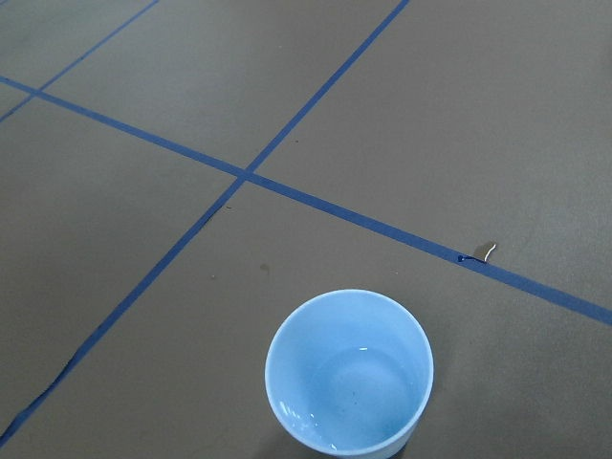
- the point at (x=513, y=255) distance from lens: 0.30 meters
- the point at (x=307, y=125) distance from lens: 0.44 meters
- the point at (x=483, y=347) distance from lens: 0.27 meters
